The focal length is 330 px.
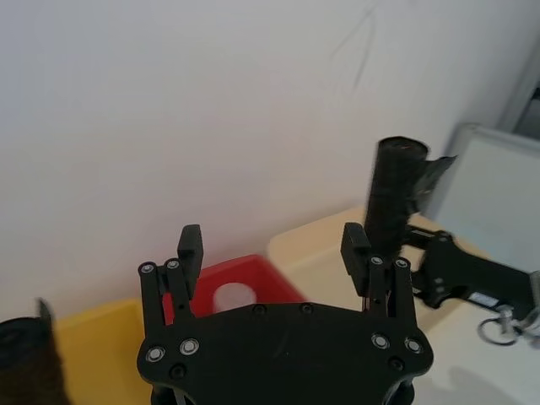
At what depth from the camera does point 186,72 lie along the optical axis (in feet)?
1.247

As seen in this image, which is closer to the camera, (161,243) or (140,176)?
(140,176)

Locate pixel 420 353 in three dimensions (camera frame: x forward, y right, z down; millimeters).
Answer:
(111, 51, 50)

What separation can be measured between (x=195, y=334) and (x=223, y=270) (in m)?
0.392

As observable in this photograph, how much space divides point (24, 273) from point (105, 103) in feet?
0.701

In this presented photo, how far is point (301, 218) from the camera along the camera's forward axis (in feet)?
2.174

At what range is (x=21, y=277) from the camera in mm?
371

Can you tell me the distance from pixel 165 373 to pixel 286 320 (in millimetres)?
44

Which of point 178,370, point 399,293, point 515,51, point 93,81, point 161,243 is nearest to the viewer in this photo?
point 178,370

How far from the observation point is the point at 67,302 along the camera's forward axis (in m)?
0.418

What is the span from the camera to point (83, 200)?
378 mm

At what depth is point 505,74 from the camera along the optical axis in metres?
0.931

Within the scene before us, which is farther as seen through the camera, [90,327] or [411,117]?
[411,117]

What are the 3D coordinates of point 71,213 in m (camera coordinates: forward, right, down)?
(0.377, -0.226, 0.012)

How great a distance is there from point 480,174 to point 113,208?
83.1 cm

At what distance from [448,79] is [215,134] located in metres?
0.603

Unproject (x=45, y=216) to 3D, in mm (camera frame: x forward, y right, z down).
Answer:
(360, -245, 14)

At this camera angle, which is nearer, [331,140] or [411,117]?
[331,140]

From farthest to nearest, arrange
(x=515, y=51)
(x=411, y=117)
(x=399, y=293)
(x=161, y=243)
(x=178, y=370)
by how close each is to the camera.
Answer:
1. (x=515, y=51)
2. (x=411, y=117)
3. (x=161, y=243)
4. (x=399, y=293)
5. (x=178, y=370)

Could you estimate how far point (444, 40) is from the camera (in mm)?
666

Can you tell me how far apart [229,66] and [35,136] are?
8.82 inches

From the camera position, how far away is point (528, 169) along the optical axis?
74.7 cm

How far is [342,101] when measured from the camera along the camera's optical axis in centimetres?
56.2
